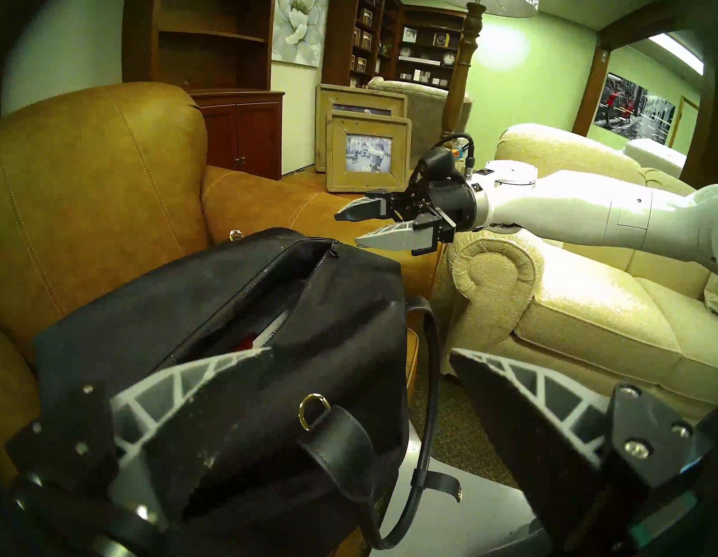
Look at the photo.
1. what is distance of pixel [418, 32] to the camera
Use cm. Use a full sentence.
Judging by eye, pixel [418, 32] is 331 centimetres from the camera.
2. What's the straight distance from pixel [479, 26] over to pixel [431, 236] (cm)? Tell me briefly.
Straight-line distance, pixel [479, 26] to pixel [431, 236]: 91 centimetres.
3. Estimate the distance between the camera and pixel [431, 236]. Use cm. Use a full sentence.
The estimated depth of pixel [431, 236] from the camera is 31 centimetres.
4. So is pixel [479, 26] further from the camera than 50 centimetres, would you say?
Yes.
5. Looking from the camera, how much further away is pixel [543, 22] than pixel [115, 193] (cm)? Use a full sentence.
The range offset of pixel [543, 22] beyond pixel [115, 193] is 198 centimetres.
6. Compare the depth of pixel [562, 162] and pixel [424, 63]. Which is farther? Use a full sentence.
Of pixel [562, 162] and pixel [424, 63], the more distant from the viewpoint is pixel [424, 63].
